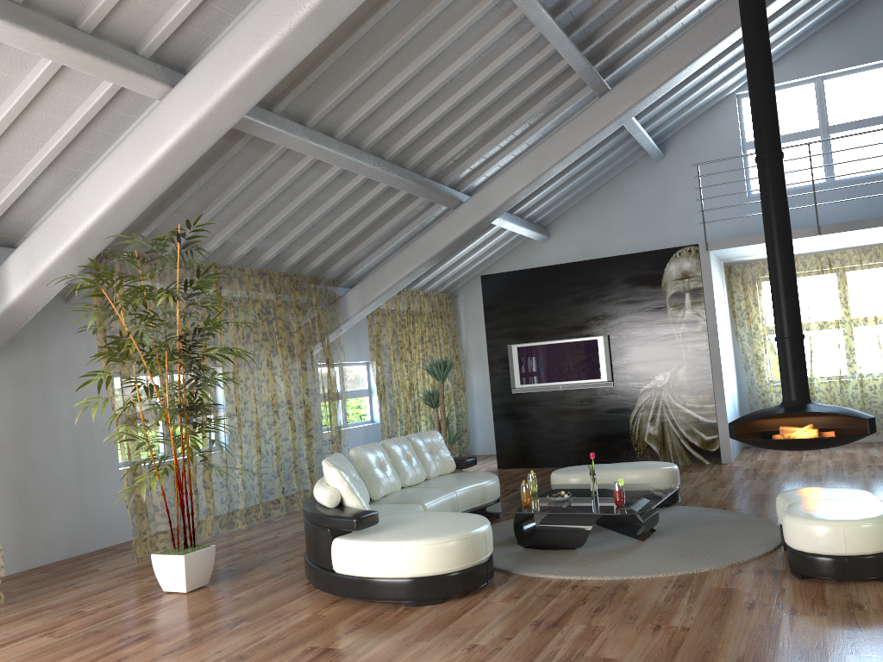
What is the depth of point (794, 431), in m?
6.742
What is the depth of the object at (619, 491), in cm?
522.8
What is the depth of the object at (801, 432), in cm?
671.4
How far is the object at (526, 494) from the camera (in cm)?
553.5
